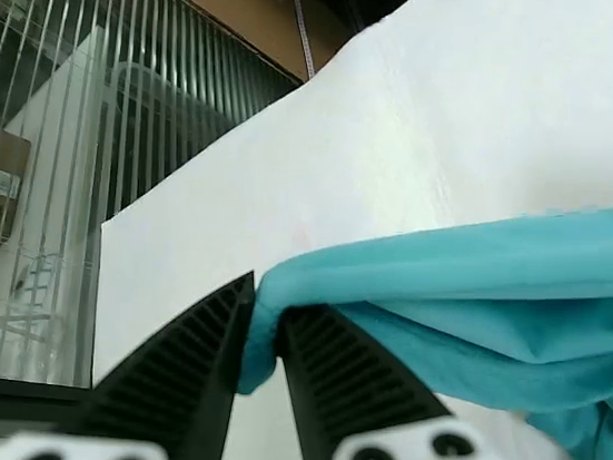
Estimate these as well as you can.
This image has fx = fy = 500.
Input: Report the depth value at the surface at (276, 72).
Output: 128.1 centimeters or so.
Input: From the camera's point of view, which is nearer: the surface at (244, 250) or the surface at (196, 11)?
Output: The surface at (244, 250) is closer.
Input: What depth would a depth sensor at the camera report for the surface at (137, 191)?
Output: 77.5 centimeters from the camera.
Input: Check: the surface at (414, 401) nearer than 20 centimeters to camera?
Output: yes
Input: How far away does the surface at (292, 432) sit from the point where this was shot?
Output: Maybe 34.6 centimeters.
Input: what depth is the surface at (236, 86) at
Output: Maybe 113.0 centimeters.
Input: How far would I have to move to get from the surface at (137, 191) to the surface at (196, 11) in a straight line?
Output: About 55.3 centimeters, straight-line.
